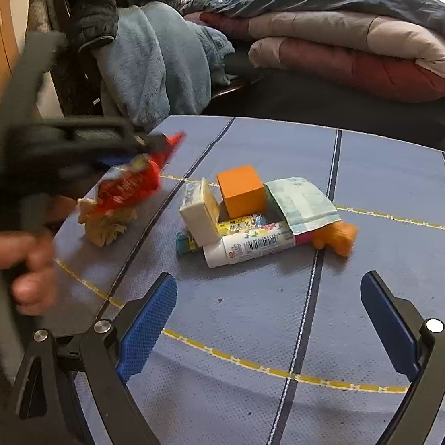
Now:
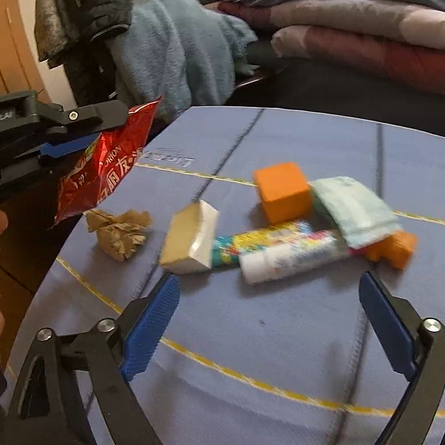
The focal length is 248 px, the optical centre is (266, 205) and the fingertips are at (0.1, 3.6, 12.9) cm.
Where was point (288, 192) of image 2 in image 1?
[244, 191]
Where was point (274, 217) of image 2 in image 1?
[234, 212]
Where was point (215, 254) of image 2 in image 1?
[182, 243]
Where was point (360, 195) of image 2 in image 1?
[308, 193]
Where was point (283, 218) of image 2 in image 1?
[242, 213]
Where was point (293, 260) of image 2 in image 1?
[246, 246]
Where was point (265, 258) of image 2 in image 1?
[223, 246]
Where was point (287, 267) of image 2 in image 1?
[241, 253]
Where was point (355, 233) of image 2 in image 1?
[299, 224]
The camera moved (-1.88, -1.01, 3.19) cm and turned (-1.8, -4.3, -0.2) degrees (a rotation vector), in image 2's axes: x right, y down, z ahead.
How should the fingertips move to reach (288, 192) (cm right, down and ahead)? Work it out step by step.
Same point in image 1: (244, 191)
Lens distortion: small
Corrected for the turn = (244, 191) rotated by (1.8, 4.3, 0.2) degrees = (263, 183)
Parallax in x = 263 - 288 = -25 px
Pixels from centre = 263 - 266 = -3 px
Depth = (focal length · move right - pixels from centre · move ahead) / parallax = (248 · (-1.88) - (-3) · 3.19) / (-25) = (-466.24 - (-9.57)) / (-25) = -456.67 / (-25) = 18.3 cm
Right of the camera = (x - centre x) · depth / focal length = (288 - 266) · 18.3 / 248 = 1.6 cm
Down from the camera = (y - centre y) · depth / focal length = (192 - 205) · 18.3 / 248 = -1.0 cm
From the fingertips = (right, down, depth) - fingertips = (1.6, -1.0, 18.3) - (0.1, 3.6, 12.9) = (1.5, -4.6, 5.4) cm
Between the fingers? no
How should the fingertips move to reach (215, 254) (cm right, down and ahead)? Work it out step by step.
Same point in image 1: (182, 243)
Lens distortion: small
Corrected for the turn = (182, 243) rotated by (1.8, 4.3, 0.2) degrees = (202, 234)
Parallax in y = 234 - 254 = -20 px
Pixels from centre = 234 - 205 = 29 px
Depth = (focal length · move down - pixels from centre · move ahead) / parallax = (248 · (-1.01) - 29 · 3.19) / (-20) = (-250.48 - 92.51) / (-20) = -342.99 / (-20) = 17.1 cm
Right of the camera ≈ -3.7 cm
Down from the camera ≈ 3.5 cm
From the fingertips = (right, down, depth) - fingertips = (-3.7, 3.5, 17.1) - (0.1, 3.6, 12.9) = (-3.8, -0.1, 4.2) cm
Between the fingers? no
